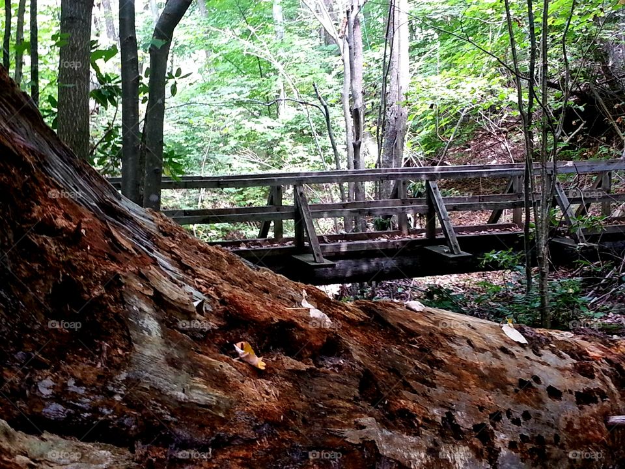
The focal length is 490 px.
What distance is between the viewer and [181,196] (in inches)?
551

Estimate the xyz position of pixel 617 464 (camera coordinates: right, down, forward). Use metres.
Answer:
(1.71, 1.28, 2.71)

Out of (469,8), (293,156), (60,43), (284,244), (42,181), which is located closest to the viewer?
(42,181)

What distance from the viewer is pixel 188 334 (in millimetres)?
2203

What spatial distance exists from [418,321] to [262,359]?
1.09 meters

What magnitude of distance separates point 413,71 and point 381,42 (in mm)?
2659

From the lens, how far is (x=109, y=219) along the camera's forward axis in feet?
8.51

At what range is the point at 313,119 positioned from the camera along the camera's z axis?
1538 centimetres

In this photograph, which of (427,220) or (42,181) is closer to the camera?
(42,181)

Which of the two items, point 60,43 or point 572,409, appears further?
point 60,43

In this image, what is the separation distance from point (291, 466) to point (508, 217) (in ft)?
45.8

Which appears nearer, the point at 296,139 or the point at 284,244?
the point at 284,244

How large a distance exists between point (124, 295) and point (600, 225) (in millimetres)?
6616

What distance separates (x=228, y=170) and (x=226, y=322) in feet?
40.6

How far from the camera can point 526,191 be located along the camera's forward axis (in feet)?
18.0

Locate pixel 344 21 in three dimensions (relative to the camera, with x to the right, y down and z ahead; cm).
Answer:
(79, -525, 1195)

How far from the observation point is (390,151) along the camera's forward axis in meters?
12.0

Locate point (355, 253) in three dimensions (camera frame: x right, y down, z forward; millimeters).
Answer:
(606, 264, 6898)

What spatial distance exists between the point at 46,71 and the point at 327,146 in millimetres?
8441

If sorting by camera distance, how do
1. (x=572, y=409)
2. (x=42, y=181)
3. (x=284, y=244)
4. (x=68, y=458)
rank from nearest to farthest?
(x=68, y=458)
(x=42, y=181)
(x=572, y=409)
(x=284, y=244)

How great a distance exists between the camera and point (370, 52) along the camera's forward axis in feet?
55.2

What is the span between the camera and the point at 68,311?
76.4 inches

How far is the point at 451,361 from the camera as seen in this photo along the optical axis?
2.70 meters
